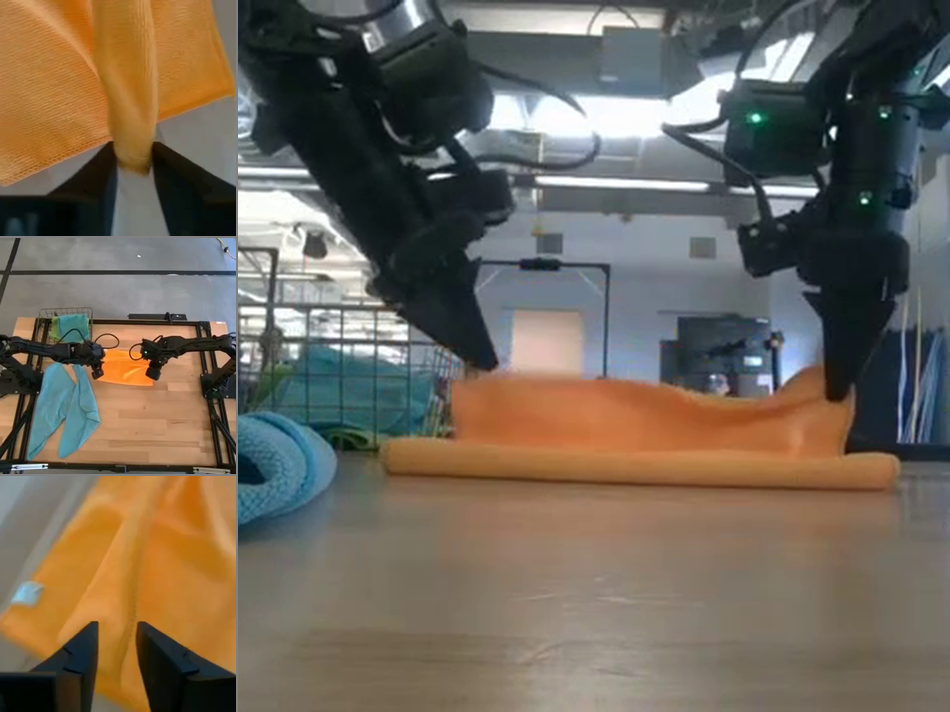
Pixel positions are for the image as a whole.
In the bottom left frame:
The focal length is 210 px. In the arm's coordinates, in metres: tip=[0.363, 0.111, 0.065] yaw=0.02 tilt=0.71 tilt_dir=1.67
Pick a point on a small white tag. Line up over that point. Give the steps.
Small white tag: at (27, 593)
Where the gripper would land: (118, 646)
Error right in the picture ~ -0.078 m
Error up in the picture ~ 0.048 m
Picture right, in the arm's axes = (cos(yaw), sin(yaw)) = (cos(0.02), sin(0.02)) = (1.000, 0.020)
Picture up, in the arm's axes = (-sin(yaw), cos(yaw)) = (-0.020, 1.000)
Move = error right * picture right + error up * picture up = -0.078 * (1.000, 0.020) + 0.048 * (-0.020, 1.000) = (-0.079, 0.046) m
Target = tip + move = (0.363, 0.111) + (-0.079, 0.046) = (0.284, 0.157) m
Length of the move = sqrt((-0.079)**2 + 0.046**2) = 0.091 m
Lined up already (within 0.02 m)? 0.091 >= 0.02, so no
